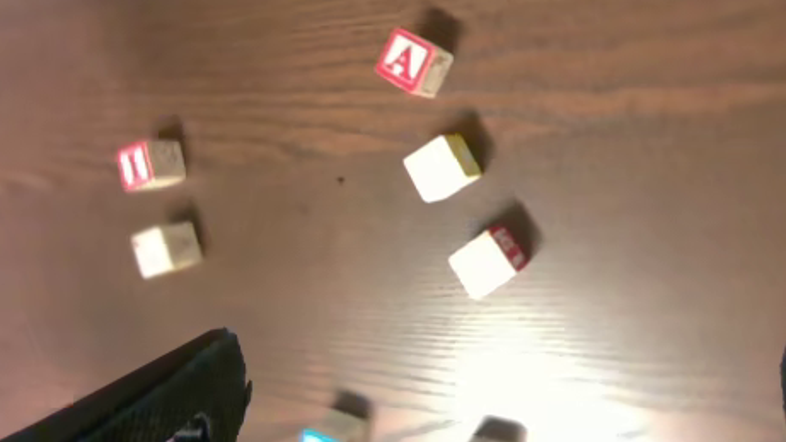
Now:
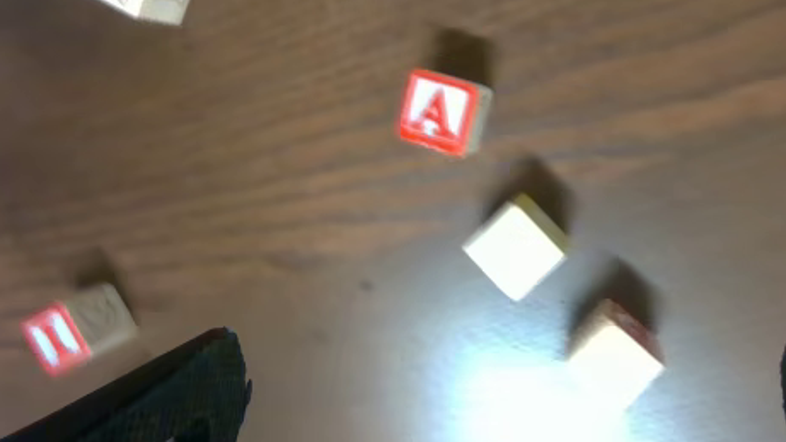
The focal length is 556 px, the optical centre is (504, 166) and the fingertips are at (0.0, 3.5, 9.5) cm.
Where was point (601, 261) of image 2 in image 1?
[502, 196]
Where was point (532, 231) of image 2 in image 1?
[450, 158]
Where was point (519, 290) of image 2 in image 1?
[430, 196]
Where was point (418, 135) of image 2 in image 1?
[389, 74]
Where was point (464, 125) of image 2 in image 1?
[420, 73]
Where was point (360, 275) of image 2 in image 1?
[338, 170]
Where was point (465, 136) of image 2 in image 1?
[419, 80]
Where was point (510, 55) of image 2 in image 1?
[472, 34]
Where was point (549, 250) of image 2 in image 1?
[460, 174]
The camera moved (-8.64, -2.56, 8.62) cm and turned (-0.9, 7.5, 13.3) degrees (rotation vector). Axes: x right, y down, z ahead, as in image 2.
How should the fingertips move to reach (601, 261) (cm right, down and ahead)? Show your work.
In image 1: (502, 196)
Lens distortion: small
With the camera's turn undone = (502, 196) rotated by (0.9, -7.5, -13.3) degrees = (435, 196)
Shift in x = 435 - 601 = -166 px
Pixels from centre = 435 - 504 = -69 px
Depth = (focal length × move right - pixels from centre × move ahead) / shift = (556 × (-8.64) - (-69) × 8.62) / (-166) = (-4803.84 - (-594.78)) / (-166) = -4209.06 / (-166) = 25.4 cm
Right of the camera = (x - centre x) × depth / focal length = (601 - 504) × 25.4 / 556 = 4.4 cm
Down from the camera = (y - centre y) × depth / focal length = (261 - 166) × 25.4 / 556 = 4.3 cm
Offset = (right, down, depth) - fingertips = (4.4, 4.3, 25.4) - (0.0, 3.5, 9.5) = (4.4, 0.8, 15.9) cm
Between the fingers? no
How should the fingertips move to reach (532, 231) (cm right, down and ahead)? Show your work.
In image 1: (450, 158)
Lens distortion: small
With the camera's turn undone = (450, 158) rotated by (0.9, -7.5, -13.3) degrees = (374, 171)
Shift in x = 374 - 532 = -158 px
Pixels from centre = 374 - 504 = -130 px
Depth = (focal length × move right - pixels from centre × move ahead) / shift = (556 × (-8.64) - (-130) × 8.62) / (-158) = (-4803.84 - (-1120.6)) / (-158) = -3683.24 / (-158) = 23.3 cm
Right of the camera = (x - centre x) × depth / focal length = (532 - 504) × 23.3 / 556 = 1.2 cm
Down from the camera = (y - centre y) × depth / focal length = (231 - 166) × 23.3 / 556 = 2.7 cm
Offset = (right, down, depth) - fingertips = (1.2, 2.7, 23.3) - (0.0, 3.5, 9.5) = (1.2, -0.8, 13.8) cm
Between the fingers? no
